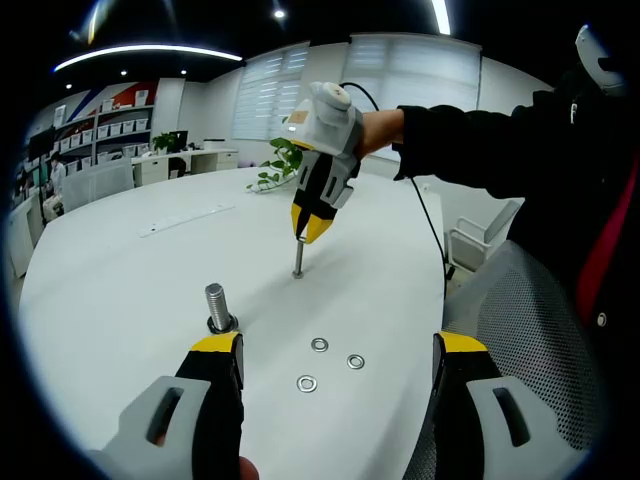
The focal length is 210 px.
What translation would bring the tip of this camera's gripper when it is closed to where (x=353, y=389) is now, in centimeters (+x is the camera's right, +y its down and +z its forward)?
(1.7, 8.5, 5.8)

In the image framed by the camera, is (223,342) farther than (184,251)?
No

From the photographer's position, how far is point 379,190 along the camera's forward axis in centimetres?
117.8

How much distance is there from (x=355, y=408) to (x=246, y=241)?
1.152 ft

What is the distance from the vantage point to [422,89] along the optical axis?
188.8 cm

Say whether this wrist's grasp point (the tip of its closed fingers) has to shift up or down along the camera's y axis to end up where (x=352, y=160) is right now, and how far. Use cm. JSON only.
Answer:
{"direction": "up", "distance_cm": 15.4}

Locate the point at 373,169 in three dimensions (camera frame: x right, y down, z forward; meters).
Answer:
(0.510, -0.944, 2.527)

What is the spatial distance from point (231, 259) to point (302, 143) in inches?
9.38

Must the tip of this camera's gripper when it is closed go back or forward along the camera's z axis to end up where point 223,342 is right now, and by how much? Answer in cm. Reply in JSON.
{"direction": "back", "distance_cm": 2.7}

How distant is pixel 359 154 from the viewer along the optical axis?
23.2 cm

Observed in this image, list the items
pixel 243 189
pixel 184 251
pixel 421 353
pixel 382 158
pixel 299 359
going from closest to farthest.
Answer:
pixel 299 359 < pixel 421 353 < pixel 184 251 < pixel 243 189 < pixel 382 158

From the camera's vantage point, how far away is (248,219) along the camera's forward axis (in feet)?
1.640

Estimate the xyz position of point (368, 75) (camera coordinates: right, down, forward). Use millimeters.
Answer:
(471, -2244, 2133)

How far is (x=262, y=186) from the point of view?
791 millimetres

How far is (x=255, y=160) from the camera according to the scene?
3454mm

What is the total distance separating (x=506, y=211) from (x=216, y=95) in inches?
223.93

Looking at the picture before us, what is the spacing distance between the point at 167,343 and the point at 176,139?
3460 mm

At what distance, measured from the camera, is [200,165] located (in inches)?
111.61

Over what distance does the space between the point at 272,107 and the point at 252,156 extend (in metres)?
0.981

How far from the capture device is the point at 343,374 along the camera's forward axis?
18.9 centimetres

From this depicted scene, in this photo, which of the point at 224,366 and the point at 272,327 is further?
the point at 272,327

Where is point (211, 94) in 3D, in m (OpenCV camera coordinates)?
(-2.966, -3.660, 3.570)

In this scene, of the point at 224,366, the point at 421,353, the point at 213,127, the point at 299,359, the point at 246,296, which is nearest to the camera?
the point at 224,366

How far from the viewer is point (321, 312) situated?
268mm

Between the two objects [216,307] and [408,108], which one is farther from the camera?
[408,108]

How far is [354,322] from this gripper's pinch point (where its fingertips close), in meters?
0.154

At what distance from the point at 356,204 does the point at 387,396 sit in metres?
0.686
